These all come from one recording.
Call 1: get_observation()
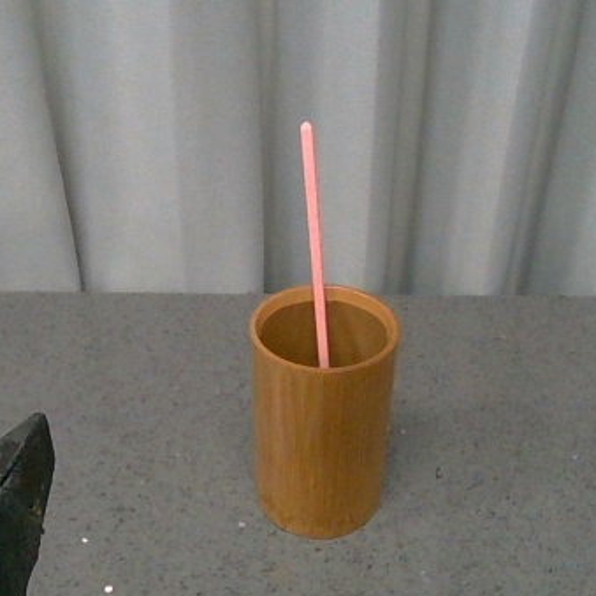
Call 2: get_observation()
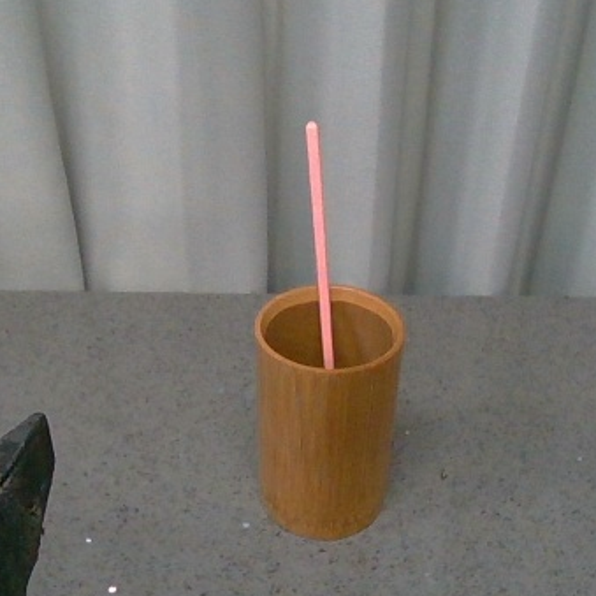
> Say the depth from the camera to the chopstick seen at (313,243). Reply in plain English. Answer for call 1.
Estimated at 41.0 centimeters.
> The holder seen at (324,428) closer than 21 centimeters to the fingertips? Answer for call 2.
no
